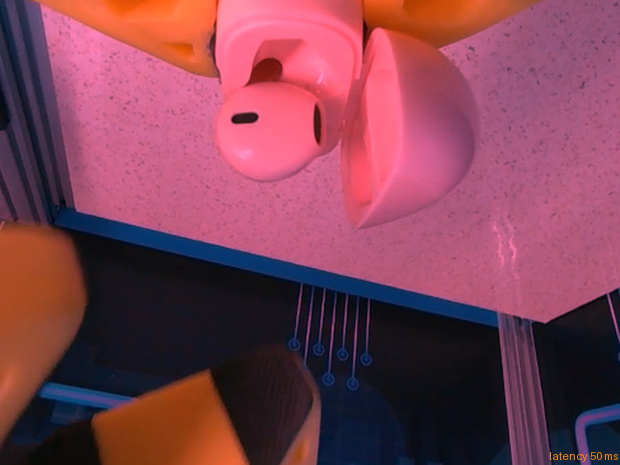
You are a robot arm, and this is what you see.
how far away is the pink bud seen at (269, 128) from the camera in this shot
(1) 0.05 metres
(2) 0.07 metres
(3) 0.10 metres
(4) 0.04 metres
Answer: 2
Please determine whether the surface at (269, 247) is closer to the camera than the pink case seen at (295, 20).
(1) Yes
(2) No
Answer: 2
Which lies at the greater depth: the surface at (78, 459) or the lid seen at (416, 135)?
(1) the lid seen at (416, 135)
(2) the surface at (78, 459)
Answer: 2
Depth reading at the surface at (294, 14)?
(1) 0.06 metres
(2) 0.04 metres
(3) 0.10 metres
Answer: 1
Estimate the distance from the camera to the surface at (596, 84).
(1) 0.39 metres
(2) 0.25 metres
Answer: 1
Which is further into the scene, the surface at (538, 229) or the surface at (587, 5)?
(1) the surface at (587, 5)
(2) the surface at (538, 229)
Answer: 2
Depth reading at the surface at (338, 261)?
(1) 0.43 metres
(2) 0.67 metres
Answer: 2
